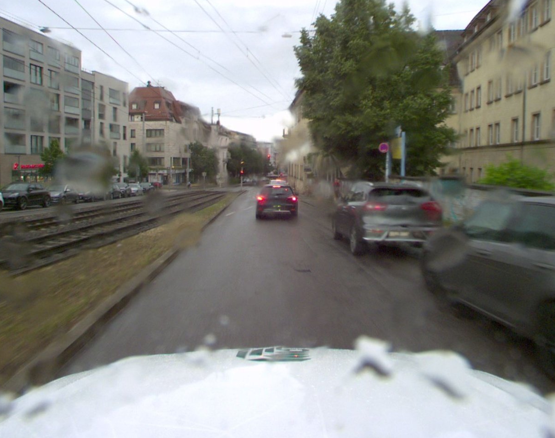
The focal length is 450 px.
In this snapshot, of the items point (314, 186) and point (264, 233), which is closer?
point (264, 233)

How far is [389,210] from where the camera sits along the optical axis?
29.4 feet

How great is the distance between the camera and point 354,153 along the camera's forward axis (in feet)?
91.7

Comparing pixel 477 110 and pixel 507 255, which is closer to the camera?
pixel 507 255

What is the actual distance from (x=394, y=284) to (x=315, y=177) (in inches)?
1591

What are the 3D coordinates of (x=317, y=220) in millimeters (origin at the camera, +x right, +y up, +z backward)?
(1608, -25, -18041)

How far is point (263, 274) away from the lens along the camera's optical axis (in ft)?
24.7

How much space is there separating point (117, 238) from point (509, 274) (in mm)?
9544

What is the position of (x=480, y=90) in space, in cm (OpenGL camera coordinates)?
(1969, 1240, -4282)

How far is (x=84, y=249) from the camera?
338 inches

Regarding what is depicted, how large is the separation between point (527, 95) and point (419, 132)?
14.1 metres

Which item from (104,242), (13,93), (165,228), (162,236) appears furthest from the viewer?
(13,93)

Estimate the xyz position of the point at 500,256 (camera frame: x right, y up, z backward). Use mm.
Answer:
(2139, -342, -4382)

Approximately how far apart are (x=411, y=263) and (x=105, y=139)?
6956 cm

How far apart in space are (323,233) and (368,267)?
5.44 m

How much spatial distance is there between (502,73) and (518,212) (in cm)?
3788

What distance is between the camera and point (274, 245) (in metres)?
10.8

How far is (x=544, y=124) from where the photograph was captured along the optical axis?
2943 centimetres

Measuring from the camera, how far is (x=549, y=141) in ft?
94.0

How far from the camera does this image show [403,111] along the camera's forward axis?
23308 millimetres

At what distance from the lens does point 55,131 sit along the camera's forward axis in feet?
189

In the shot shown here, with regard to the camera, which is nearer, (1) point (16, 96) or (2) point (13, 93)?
(1) point (16, 96)

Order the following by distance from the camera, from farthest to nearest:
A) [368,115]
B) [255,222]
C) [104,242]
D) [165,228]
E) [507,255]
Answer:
1. [368,115]
2. [255,222]
3. [165,228]
4. [104,242]
5. [507,255]
